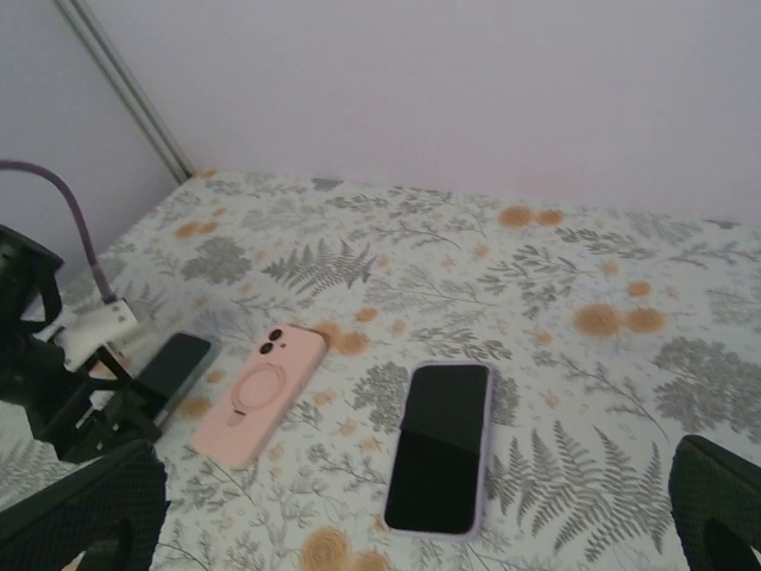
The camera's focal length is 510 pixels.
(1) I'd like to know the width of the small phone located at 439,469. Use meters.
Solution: 0.072 m
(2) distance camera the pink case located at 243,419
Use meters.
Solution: 0.482 m
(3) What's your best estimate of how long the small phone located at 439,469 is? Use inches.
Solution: 5.8 in
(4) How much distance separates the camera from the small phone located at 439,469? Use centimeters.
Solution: 39.7 cm
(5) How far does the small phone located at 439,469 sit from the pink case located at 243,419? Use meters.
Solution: 0.201 m
